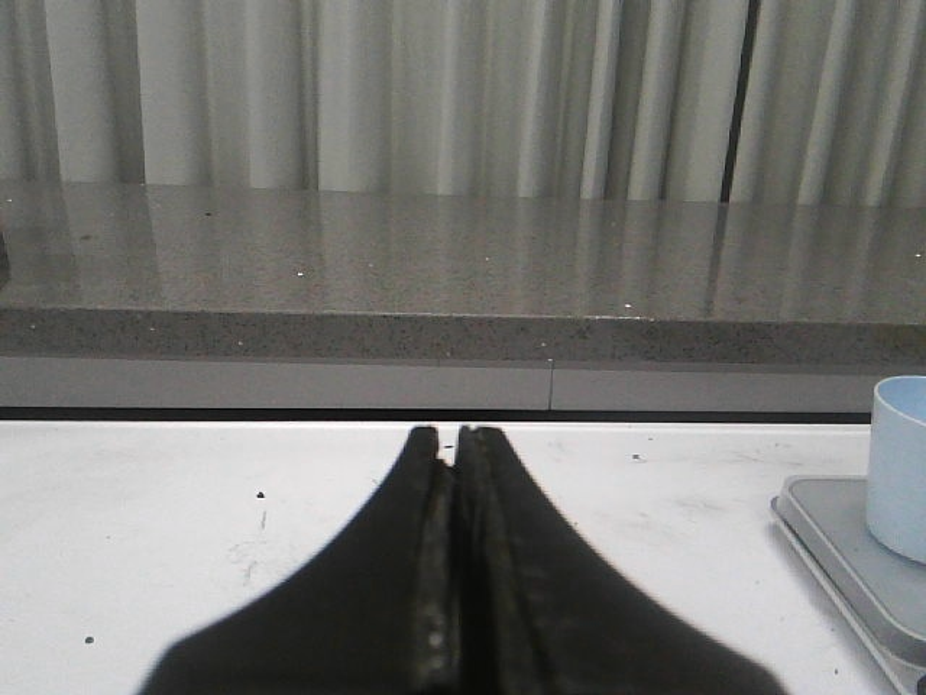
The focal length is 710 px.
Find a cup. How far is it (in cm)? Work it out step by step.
Location: (894, 506)
Edges: (896, 377), (896, 552)
Size in the image = 552 - 377 = 175 px
True size ≈ 9.5 cm
Depth = focal length × true size / size in the image = 710 × 9.5 / 175 = 38.5 cm
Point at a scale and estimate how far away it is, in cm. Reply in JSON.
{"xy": [876, 587], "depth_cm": 36.3}
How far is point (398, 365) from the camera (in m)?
0.595
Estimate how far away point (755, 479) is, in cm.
53.2
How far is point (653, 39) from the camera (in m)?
1.131
